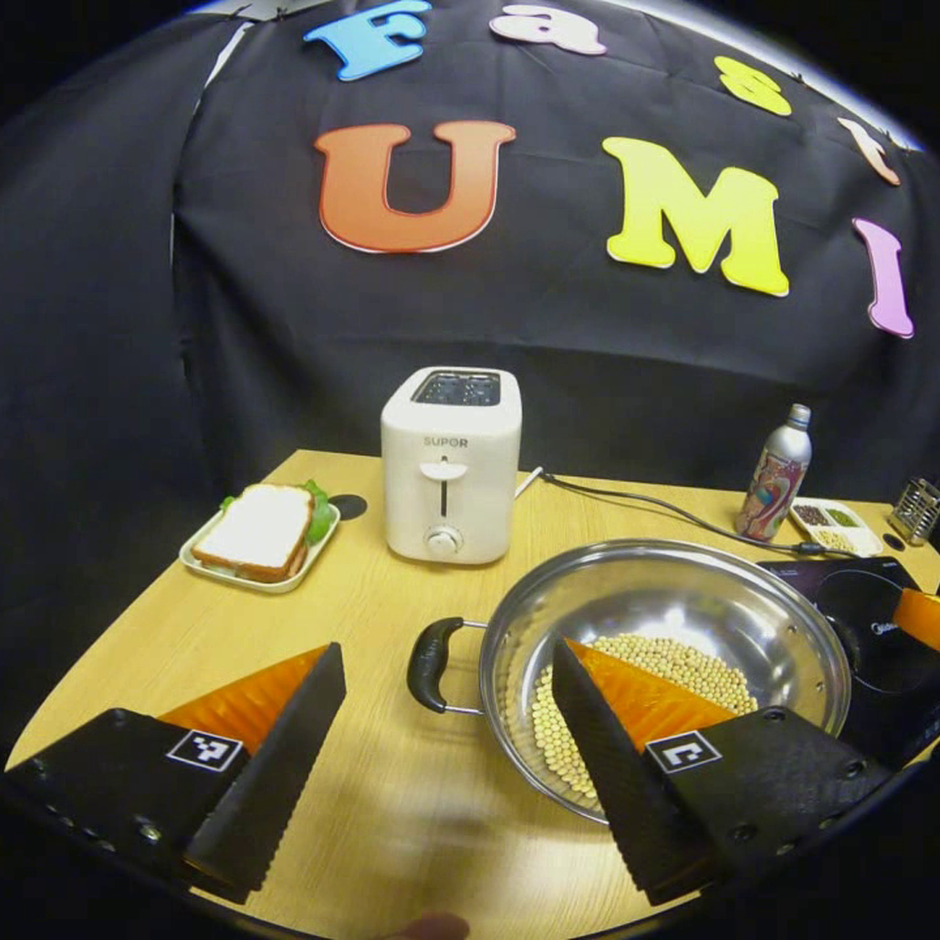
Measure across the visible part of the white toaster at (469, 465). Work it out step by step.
Actual size: about 11.1 cm
Edges: (384, 465), (517, 465)
Size in pixels = 517 - 384 = 133 px
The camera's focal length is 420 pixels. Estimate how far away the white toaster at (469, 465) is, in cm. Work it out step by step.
Depth = focal length * actual size / size in pixels = 420 * 11.1 / 133 = 35.1 cm
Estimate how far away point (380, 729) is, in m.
0.228
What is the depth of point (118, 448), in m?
0.478
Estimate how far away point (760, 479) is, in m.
0.404
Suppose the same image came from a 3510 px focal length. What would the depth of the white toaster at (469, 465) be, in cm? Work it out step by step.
Depth = focal length * actual size / size in pixels = 3510 * 11.1 / 133 = 292.9 cm
